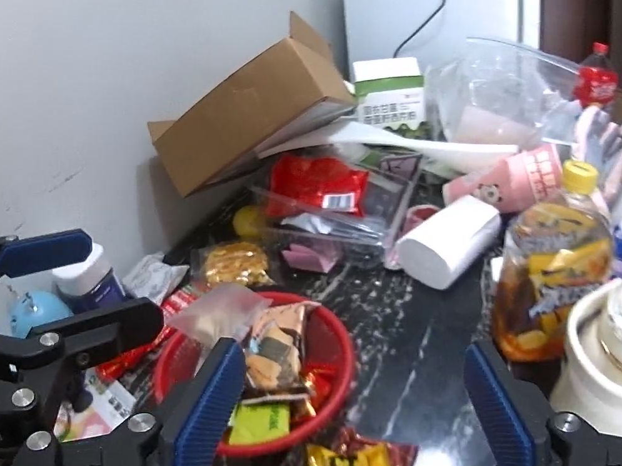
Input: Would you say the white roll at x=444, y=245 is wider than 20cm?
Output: no
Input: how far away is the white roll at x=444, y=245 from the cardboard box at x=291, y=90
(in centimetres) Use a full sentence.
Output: The distance separating the cardboard box at x=291, y=90 and the white roll at x=444, y=245 is roughly 24.7cm.
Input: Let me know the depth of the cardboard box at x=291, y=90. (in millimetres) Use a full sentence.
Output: Looking through the camera, the cardboard box at x=291, y=90 is about 405mm away.
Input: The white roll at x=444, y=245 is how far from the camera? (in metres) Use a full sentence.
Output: The white roll at x=444, y=245 sits 0.433m from the camera.
